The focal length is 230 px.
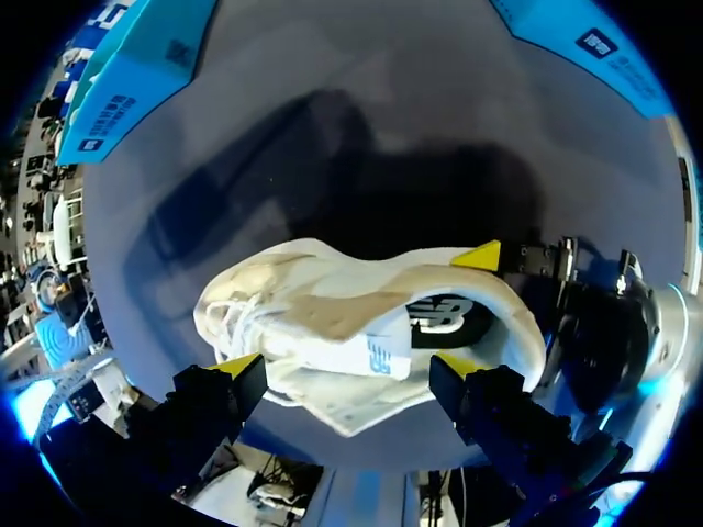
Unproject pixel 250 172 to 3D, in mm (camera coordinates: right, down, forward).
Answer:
(-98, -95, 201)

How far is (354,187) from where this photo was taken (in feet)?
0.623

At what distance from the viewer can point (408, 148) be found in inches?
6.83

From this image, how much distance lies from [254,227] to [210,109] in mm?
164

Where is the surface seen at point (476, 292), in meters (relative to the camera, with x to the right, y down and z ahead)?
(0.071, 0.013, 0.116)

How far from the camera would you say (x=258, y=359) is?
3.81 inches

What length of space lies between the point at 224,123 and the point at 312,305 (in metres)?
0.225

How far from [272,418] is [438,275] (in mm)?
329

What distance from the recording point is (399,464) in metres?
0.279

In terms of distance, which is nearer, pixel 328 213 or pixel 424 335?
pixel 424 335

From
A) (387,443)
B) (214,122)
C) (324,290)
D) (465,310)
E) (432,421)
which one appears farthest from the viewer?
(387,443)

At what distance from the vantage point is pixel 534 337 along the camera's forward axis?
0.306ft

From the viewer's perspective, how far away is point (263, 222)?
0.695ft

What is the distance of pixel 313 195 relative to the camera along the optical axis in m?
0.198

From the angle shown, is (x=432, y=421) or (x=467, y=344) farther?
(x=432, y=421)

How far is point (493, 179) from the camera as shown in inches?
6.53

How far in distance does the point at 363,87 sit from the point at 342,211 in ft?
0.397

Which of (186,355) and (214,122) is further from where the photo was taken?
(186,355)

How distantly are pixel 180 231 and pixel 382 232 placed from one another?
24.5cm

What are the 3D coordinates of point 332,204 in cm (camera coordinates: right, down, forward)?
(-1.5, -5.6, 19.7)

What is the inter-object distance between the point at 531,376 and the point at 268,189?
0.829ft

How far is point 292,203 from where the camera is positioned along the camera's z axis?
202mm

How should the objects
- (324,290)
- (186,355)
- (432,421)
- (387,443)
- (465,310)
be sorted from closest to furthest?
(324,290)
(465,310)
(432,421)
(387,443)
(186,355)
